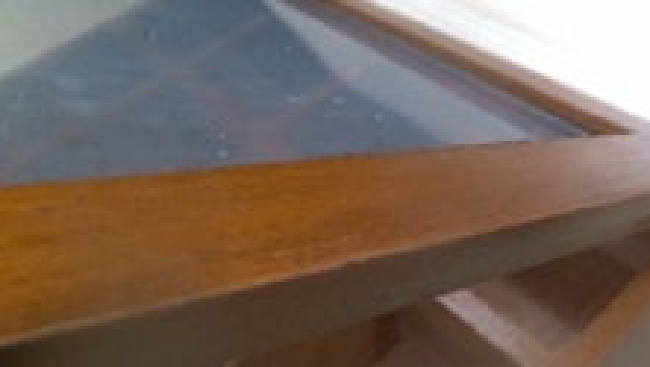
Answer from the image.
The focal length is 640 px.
How far away from the viewer does the surface at [342, 365] sit?
=> Roughly 19.3 cm from the viewpoint.
Could you tell me how far apart the surface at [342, 365] and the surface at [413, 130] really are?
=> Roughly 7.4 cm in a straight line.
Depth to the side rail seen at [225, 233], please.
=> That's 7.3 cm.
Is the surface at [486, 107] in front of the surface at [195, 356], as seen from the camera?
=> No.
The surface at [401, 271] is it farther from camera than the surface at [566, 347]?
=> No.
which one is more distant the surface at [413, 130] or the surface at [222, 242]
=> It would be the surface at [413, 130].
Next, the distance between the surface at [195, 356] and the side rail seen at [225, 233].
=> Close to 1.5 cm.
